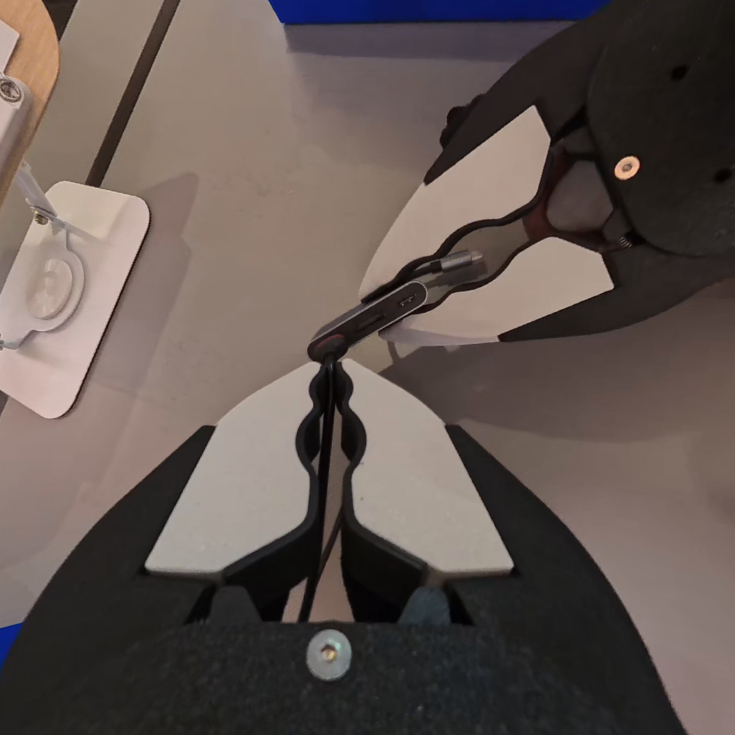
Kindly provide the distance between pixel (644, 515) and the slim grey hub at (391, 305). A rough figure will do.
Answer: Best guess: 17 cm.
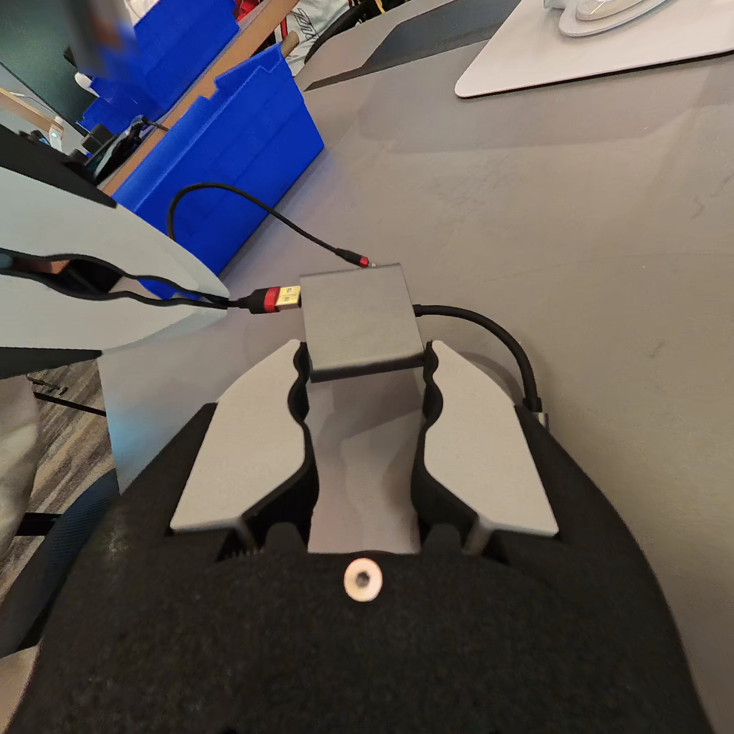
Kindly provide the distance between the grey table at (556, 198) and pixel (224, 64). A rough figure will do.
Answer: Best guess: 74 cm.
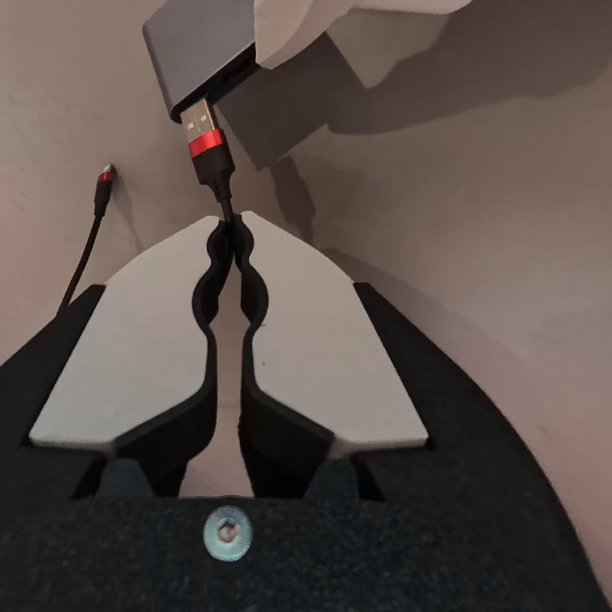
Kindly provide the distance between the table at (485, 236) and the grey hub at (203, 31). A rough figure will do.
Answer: Best guess: 14 cm.
